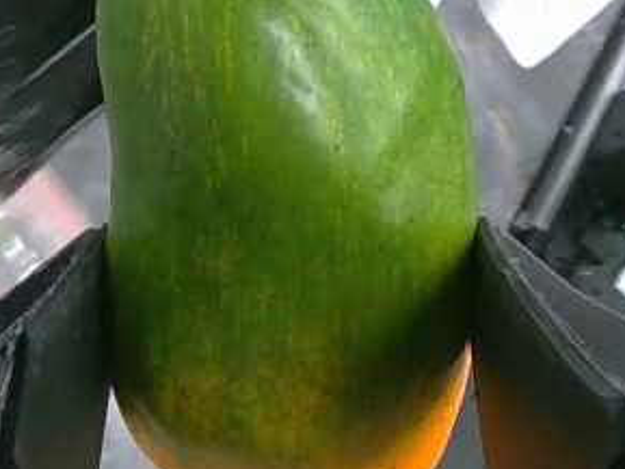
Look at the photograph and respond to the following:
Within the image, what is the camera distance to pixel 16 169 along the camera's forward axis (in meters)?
0.269

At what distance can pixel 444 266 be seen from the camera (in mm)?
128

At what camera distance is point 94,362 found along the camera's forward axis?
12.7 cm

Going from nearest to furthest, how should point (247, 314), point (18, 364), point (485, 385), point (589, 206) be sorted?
point (18, 364) → point (247, 314) → point (485, 385) → point (589, 206)

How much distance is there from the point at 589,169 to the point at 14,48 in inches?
21.34

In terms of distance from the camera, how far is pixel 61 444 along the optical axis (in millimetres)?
111

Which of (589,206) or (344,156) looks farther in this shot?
(589,206)

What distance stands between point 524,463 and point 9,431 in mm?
64

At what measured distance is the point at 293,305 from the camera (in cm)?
11.7

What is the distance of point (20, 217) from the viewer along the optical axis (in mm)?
492

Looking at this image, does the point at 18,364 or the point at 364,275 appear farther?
the point at 364,275

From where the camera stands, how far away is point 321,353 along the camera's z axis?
120 mm

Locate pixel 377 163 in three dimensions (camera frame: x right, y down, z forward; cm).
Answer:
(0.9, -1.0, 11.5)

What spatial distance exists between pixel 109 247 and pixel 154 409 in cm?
2.5

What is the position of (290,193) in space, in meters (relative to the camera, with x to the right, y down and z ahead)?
(-0.003, -0.006, 0.113)

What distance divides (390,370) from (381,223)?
0.074 ft

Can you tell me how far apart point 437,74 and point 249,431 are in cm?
5.8

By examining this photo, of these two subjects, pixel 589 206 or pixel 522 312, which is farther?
pixel 589 206

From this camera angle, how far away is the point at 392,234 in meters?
0.119

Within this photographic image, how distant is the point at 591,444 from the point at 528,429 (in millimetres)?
24

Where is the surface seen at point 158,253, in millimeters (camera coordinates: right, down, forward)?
(-22, 3, 120)

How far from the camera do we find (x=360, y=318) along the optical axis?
120 mm

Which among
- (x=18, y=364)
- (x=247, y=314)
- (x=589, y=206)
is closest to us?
(x=18, y=364)
